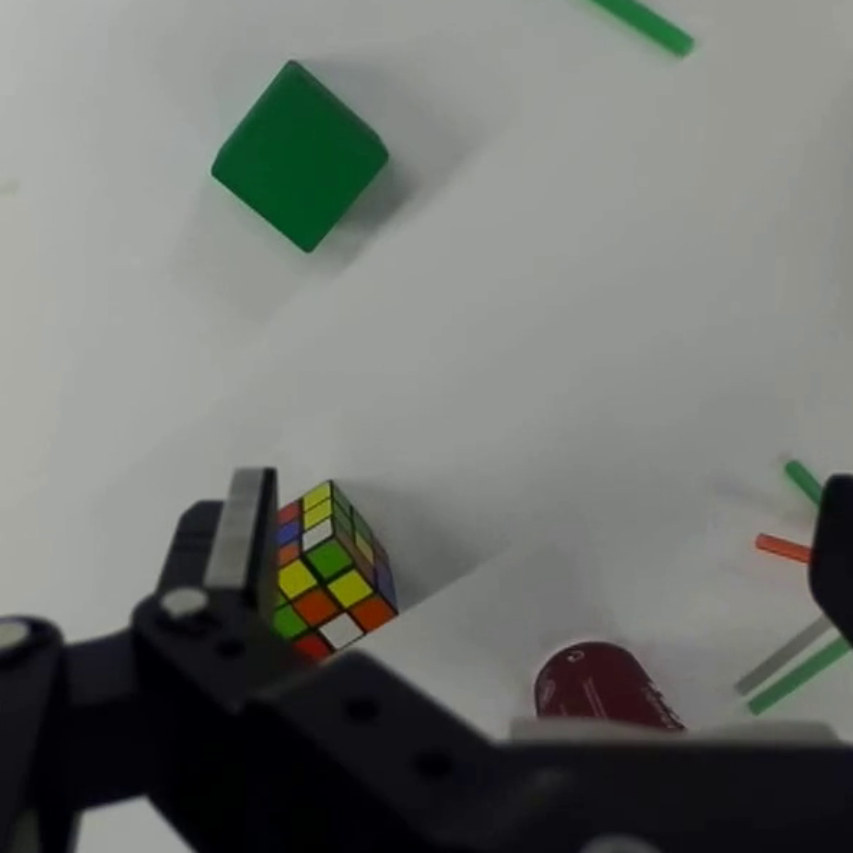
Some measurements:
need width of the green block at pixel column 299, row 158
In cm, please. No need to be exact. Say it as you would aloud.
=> Five centimetres.
